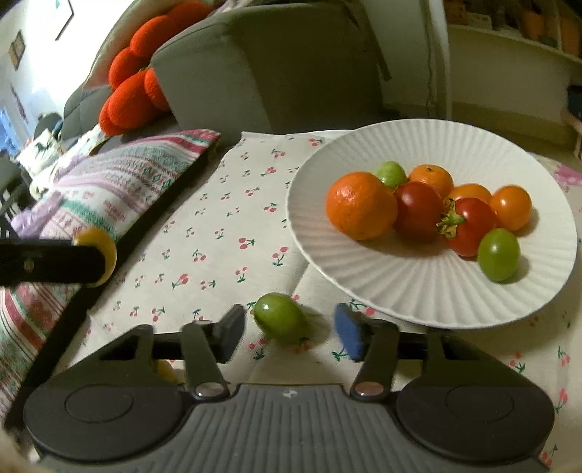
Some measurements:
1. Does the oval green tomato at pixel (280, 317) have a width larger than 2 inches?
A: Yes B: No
B: No
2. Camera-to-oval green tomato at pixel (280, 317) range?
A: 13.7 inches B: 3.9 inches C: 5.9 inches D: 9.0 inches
C: 5.9 inches
